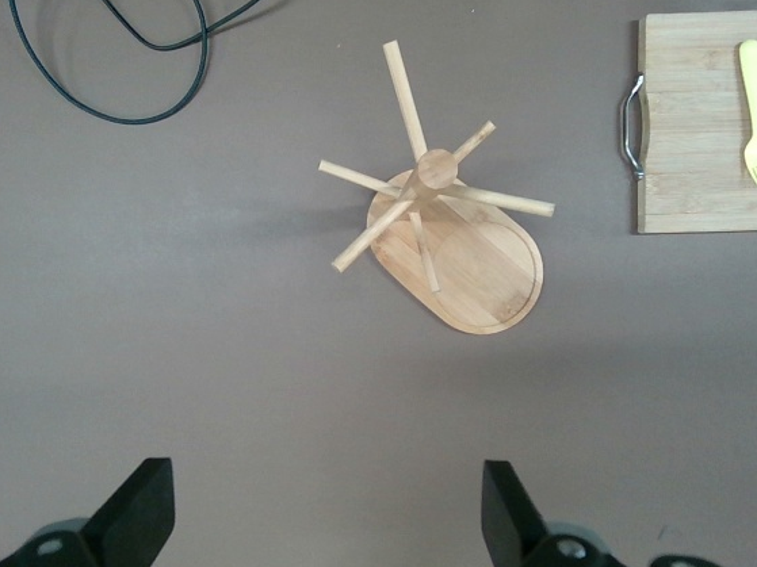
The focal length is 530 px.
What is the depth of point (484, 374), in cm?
61.7
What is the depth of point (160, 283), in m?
0.61
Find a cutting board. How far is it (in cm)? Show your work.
Position in the image: (698, 188)
Opposite edges: (713, 12), (713, 230)
Size in the image = 230 − 12 = 218 px
Actual size ≈ 23.8 cm
Distance from the camera = focal length × actual size ÷ size in the image = 530 × 23.8 ÷ 218 = 57.9 cm
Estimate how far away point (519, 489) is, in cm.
12.8
